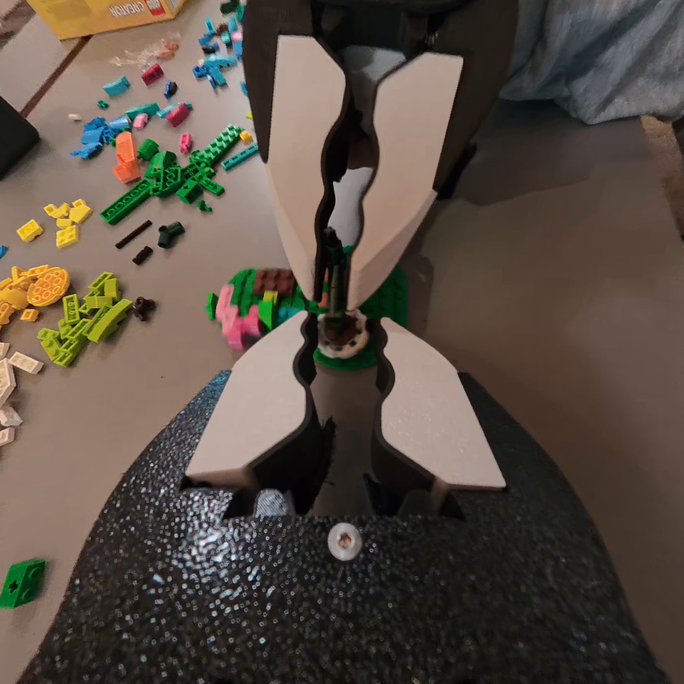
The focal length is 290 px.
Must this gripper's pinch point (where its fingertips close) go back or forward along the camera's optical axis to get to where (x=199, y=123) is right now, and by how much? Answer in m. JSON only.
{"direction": "forward", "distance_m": 0.124}

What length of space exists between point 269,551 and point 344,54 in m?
0.163

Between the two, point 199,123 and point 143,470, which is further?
point 199,123

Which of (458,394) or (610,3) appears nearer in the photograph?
(458,394)

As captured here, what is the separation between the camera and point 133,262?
21.3cm

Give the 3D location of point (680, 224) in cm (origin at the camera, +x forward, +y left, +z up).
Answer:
(70.0, -82.7, 28.5)

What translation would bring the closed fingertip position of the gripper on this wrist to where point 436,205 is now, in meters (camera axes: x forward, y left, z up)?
(0.041, -0.061, 0.078)

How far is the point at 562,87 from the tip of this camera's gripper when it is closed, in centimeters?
21.5

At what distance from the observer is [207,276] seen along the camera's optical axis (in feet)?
0.641

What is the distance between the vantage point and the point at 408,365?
0.096 m

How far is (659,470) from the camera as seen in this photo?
11.6cm

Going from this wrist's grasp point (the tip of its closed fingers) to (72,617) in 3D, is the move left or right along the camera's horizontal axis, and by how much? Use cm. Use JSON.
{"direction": "left", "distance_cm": 4.1}

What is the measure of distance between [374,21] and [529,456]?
14.7 cm

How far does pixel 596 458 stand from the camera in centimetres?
12.1

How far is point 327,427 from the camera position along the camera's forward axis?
14.3cm

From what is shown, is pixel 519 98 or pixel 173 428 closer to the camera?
pixel 173 428

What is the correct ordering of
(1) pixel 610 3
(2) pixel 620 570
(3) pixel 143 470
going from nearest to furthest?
(3) pixel 143 470, (2) pixel 620 570, (1) pixel 610 3

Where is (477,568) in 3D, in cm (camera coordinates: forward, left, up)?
(4.6, -2.2, -3.6)

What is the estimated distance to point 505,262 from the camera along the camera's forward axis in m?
0.162

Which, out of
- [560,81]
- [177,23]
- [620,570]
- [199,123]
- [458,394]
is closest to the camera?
[458,394]

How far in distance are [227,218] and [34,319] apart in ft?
0.503

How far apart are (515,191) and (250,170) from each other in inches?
7.61

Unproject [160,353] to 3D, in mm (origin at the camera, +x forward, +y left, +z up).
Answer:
(178, 113, -7)

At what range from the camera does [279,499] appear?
58 millimetres

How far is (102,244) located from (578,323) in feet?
1.062

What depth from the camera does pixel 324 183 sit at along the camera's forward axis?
0.108m

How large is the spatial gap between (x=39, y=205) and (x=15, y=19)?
4.764 m
